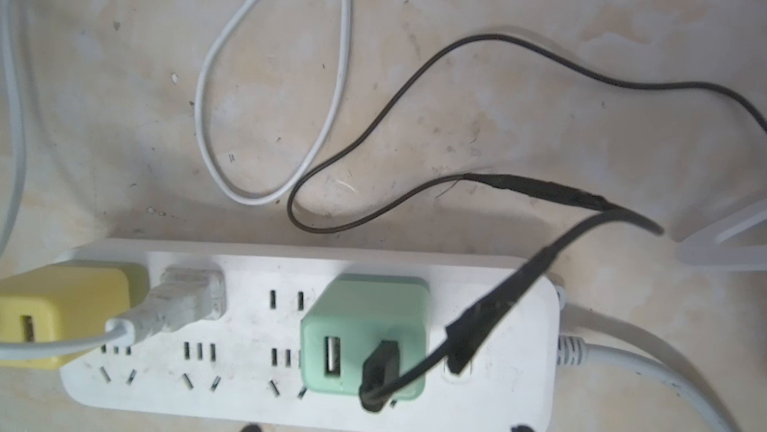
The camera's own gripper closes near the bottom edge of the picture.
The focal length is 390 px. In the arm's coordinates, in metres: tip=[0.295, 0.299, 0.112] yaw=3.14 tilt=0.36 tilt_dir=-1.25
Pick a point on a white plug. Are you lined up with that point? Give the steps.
White plug: pixel (183, 300)
Spot straight below the gripper: (398, 377)
Error right in the image ≈ -0.089 m
Error up in the image ≈ 0.006 m
Image right, in the arm's axes = (cos(yaw), sin(yaw)) = (cos(3.14), sin(3.14)) = (-1.000, 0.002)
Image up, in the arm's axes = (-sin(yaw), cos(yaw)) = (-0.002, -1.000)
Move = error right * image right + error up * image up = -0.089 * (-1.000, 0.002) + 0.006 * (-0.002, -1.000) = (0.089, -0.006) m
Target = tip + move = (0.295, 0.299) + (0.089, -0.006) = (0.384, 0.293) m
Length of the move = sqrt(0.089^2 + (-0.006)^2) = 0.089 m
Lined up (within 0.02 m)? 0.089 >= 0.02, so no
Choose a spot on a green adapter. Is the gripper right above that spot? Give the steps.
Green adapter: pixel (369, 310)
Spot straight below the gripper: (398, 377)
Error right in the image ≈ -0.012 m
Error up in the image ≈ 0.013 m
Image right, in the arm's axes = (cos(yaw), sin(yaw)) = (cos(3.14), sin(3.14)) = (-1.000, 0.002)
Image up, in the arm's axes = (-sin(yaw), cos(yaw)) = (-0.002, -1.000)
Move = error right * image right + error up * image up = -0.012 * (-1.000, 0.002) + 0.013 * (-0.002, -1.000) = (0.012, -0.013) m
Target = tip + move = (0.295, 0.299) + (0.012, -0.013) = (0.307, 0.286) m
Length of the move = sqrt(0.012^2 + (-0.013)^2) = 0.018 m
Lined up (within 0.02 m)? 0.018 < 0.02, so yes
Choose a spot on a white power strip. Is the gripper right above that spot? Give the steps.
White power strip: pixel (218, 368)
Spot straight below the gripper: (398, 377)
Error right in the image ≈ -0.086 m
Error up in the image ≈ -0.029 m (as if seen from straight overhead; perspective puts the point's pixel above the landing spot)
Image right, in the arm's axes = (cos(yaw), sin(yaw)) = (cos(3.14), sin(3.14)) = (-1.000, 0.002)
Image up, in the arm's axes = (-sin(yaw), cos(yaw)) = (-0.002, -1.000)
Move = error right * image right + error up * image up = -0.086 * (-1.000, 0.002) + (-0.029) * (-0.002, -1.000) = (0.086, 0.029) m
Target = tip + move = (0.295, 0.299) + (0.086, 0.029) = (0.381, 0.328) m
Length of the move = sqrt(0.086^2 + 0.029^2) = 0.091 m
Lined up (within 0.02 m)? 0.091 >= 0.02, so no
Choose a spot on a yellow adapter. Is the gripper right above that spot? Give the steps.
Yellow adapter: pixel (56, 302)
Spot straight below the gripper: (398, 377)
Error right in the image ≈ -0.120 m
Error up in the image ≈ 0.013 m
Image right, in the arm's axes = (cos(yaw), sin(yaw)) = (cos(3.14), sin(3.14)) = (-1.000, 0.002)
Image up, in the arm's axes = (-sin(yaw), cos(yaw)) = (-0.002, -1.000)
Move = error right * image right + error up * image up = -0.120 * (-1.000, 0.002) + 0.013 * (-0.002, -1.000) = (0.120, -0.013) m
Target = tip + move = (0.295, 0.299) + (0.120, -0.013) = (0.415, 0.286) m
Length of the move = sqrt(0.120^2 + (-0.013)^2) = 0.121 m
Lined up (within 0.02 m)? 0.121 >= 0.02, so no
